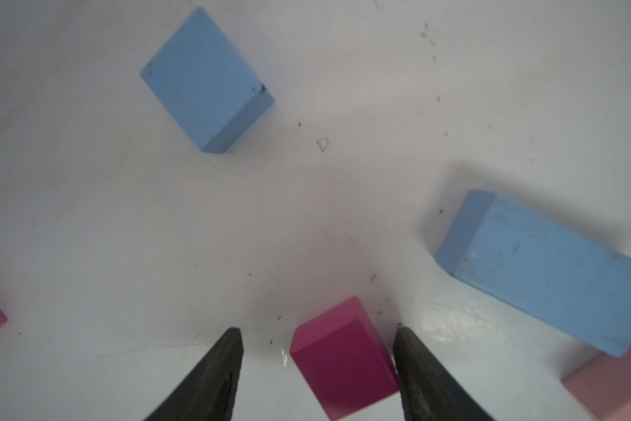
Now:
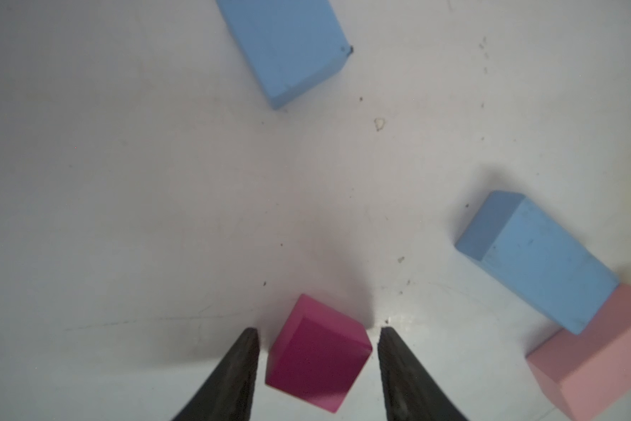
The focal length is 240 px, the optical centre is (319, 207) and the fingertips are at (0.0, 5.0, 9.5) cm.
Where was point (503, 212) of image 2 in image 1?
[475, 216]
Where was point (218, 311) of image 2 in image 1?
[208, 339]
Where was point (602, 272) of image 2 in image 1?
out of view
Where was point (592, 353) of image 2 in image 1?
out of view
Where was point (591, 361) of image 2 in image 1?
out of view
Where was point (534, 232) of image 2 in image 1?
[519, 236]
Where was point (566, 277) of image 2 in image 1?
[582, 286]
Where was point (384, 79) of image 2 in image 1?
[319, 100]
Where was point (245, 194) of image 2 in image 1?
[211, 233]
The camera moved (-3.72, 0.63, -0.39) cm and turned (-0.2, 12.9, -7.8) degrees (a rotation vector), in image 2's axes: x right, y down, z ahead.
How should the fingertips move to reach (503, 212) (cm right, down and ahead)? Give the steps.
Same point in image 1: (475, 216)
Lens distortion: small
Without the rotation = (475, 216) rotated by (0.2, -12.9, 7.8) degrees = (405, 230)
Disparity in x = 405 - 503 = -98 px
Pixels from centre = 405 - 319 = 86 px
Depth = (focal length × move right - pixels from centre × move ahead) / disparity = (240 × (-3.72) - 86 × (-0.39)) / (-98) = (-892.8 - (-33.54)) / (-98) = -859.26 / (-98) = 8.8 cm
Right of the camera = (x - centre x) × depth / focal length = (503 - 319) × 8.8 / 240 = 6.7 cm
Down from the camera = (y - centre y) × depth / focal length = (212 - 207) × 8.8 / 240 = 0.2 cm
Offset = (right, down, depth) - fingertips = (6.7, 0.2, 8.8) - (0.0, 5.0, 9.5) = (6.7, -4.8, -0.7) cm
Would closing now pinch that exact spot? no
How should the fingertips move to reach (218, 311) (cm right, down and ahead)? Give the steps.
Same point in image 1: (208, 339)
Lens distortion: small
Without the rotation = (208, 339) rotated by (0.2, -12.9, 7.8) degrees = (113, 336)
Disparity in x = 113 - 218 = -105 px
Pixels from centre = 113 - 319 = -206 px
Depth = (focal length × move right - pixels from centre × move ahead) / disparity = (240 × (-3.72) - (-206) × (-0.39)) / (-105) = (-892.8 - 80.34) / (-105) = -973.14 / (-105) = 9.3 cm
Right of the camera ≈ -3.9 cm
Down from the camera ≈ 3.8 cm
Offset = (right, down, depth) - fingertips = (-3.9, 3.8, 9.3) - (0.0, 5.0, 9.5) = (-3.9, -1.2, -0.2) cm
Would closing now pinch that exact spot? maybe
